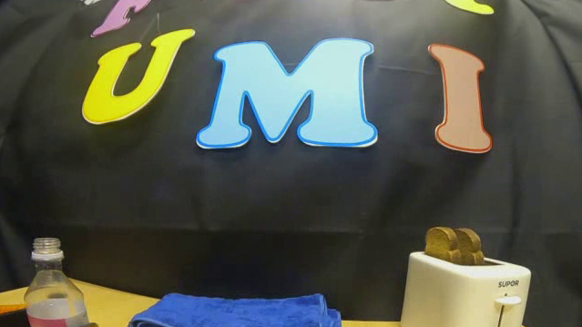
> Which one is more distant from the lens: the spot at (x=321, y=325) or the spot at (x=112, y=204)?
the spot at (x=112, y=204)
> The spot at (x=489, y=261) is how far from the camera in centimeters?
~33.2 cm
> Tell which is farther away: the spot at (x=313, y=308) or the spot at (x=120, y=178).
the spot at (x=120, y=178)
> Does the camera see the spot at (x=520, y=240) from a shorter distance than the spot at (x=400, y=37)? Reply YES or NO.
YES
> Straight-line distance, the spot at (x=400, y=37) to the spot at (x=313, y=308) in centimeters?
~71.1 cm
